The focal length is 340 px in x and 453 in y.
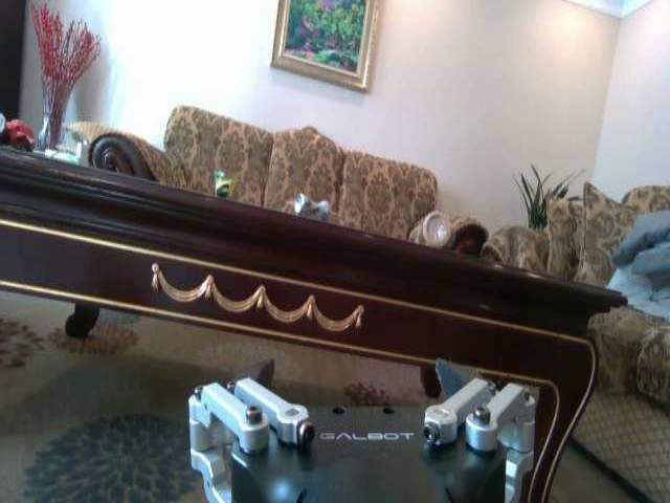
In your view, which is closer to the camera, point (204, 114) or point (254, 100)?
point (204, 114)

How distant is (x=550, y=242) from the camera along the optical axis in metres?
1.66

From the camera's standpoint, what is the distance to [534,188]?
10.013 feet

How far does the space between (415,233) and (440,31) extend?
1.46 metres

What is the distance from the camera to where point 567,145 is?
3.08 meters

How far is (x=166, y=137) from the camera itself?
2.37 meters

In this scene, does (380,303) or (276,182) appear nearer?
(380,303)

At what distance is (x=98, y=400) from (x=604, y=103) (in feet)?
13.29

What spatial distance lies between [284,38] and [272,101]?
37.7cm

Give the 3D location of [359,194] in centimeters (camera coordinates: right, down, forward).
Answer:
(15.1, -33.6, 251.0)

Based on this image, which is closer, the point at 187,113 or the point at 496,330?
the point at 496,330

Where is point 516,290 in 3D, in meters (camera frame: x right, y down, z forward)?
(0.409, 0.062, 0.780)

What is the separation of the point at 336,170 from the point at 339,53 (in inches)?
31.04

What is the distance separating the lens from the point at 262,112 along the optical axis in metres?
2.73

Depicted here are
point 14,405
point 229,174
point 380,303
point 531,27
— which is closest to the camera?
point 380,303

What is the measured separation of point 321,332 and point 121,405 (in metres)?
0.70

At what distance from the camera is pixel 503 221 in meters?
3.00

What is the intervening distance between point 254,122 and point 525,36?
7.868ft

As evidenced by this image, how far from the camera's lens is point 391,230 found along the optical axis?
2.47 meters

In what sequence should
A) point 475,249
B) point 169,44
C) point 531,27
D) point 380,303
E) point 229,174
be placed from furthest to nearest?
1. point 531,27
2. point 169,44
3. point 229,174
4. point 475,249
5. point 380,303

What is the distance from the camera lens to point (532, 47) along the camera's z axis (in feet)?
9.76

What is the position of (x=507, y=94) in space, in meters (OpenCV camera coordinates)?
(1.474, -1.052, 2.968)

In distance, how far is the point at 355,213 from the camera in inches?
98.10
